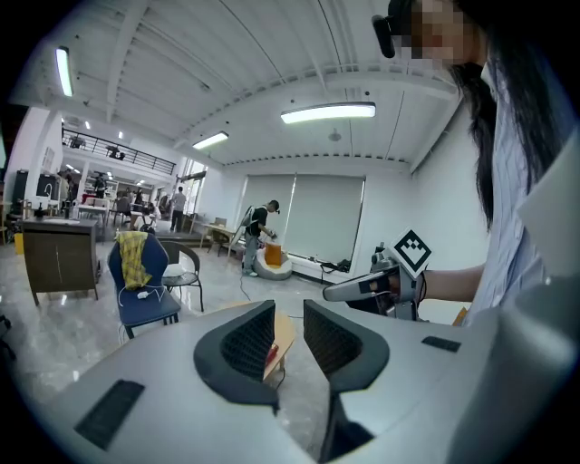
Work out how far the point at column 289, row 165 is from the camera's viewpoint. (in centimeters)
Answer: Approximately 339.5 centimeters
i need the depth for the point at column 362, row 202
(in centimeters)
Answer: Approximately 264.5 centimeters
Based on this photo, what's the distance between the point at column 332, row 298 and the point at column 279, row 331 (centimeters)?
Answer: Approximately 68.7 centimeters
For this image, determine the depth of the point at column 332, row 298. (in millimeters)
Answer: Approximately 198 millimeters
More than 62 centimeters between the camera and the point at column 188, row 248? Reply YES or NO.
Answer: YES
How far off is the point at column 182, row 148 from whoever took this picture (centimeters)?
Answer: Approximately 286.1 centimeters
